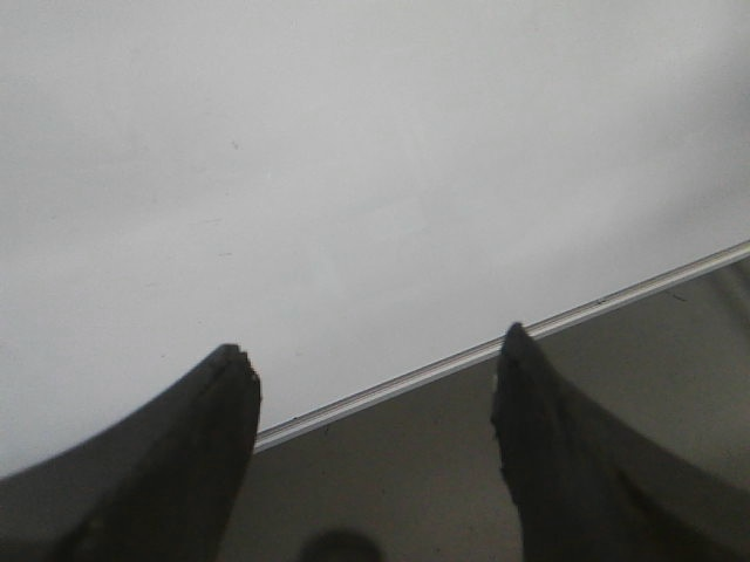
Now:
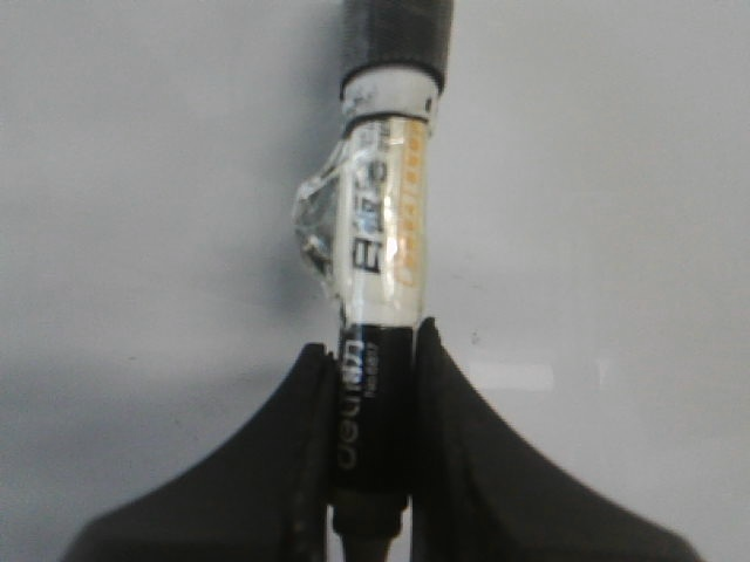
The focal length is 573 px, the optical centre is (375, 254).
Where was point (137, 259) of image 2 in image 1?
[20, 159]
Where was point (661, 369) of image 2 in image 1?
[342, 128]
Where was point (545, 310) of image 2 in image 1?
[261, 115]
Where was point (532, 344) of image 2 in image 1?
[265, 137]
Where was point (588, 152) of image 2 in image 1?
[236, 19]
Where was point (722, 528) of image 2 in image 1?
[430, 211]
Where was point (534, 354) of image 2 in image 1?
[269, 142]
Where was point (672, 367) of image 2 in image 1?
[347, 125]
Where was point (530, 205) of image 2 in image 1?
[221, 58]
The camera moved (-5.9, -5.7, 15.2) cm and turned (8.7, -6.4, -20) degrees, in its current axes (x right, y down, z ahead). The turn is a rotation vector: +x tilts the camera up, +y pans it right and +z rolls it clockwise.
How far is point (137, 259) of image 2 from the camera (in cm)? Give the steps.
In image 1: (20, 159)
Lens distortion: small
Corrected for the turn = (20, 159) rotated by (-8.7, 6.4, 20) degrees = (144, 153)
Parallax in y = 153 - 259 = -106 px
Pixels from centre = 153 - 254 = -101 px
Depth = (focal length * move down - pixels from centre * move ahead) / parallax = (573 * (-5.7) - (-101) * 15.2) / (-106) = (-3266.1 - (-1535.2)) / (-106) = -1730.9 / (-106) = 16.3 cm
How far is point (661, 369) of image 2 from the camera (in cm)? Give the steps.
In image 1: (342, 128)
Lens distortion: small
Corrected for the turn = (342, 128) rotated by (-8.7, 6.4, 20) degrees = (434, 222)
Parallax in x = 434 - 661 = -227 px
Pixels from centre = 434 - 375 = 59 px
Depth = (focal length * move right - pixels from centre * move ahead) / parallax = (573 * (-5.9) - 59 * 15.2) / (-227) = (-3380.7 - 896.8) / (-227) = -4277.5 / (-227) = 18.8 cm
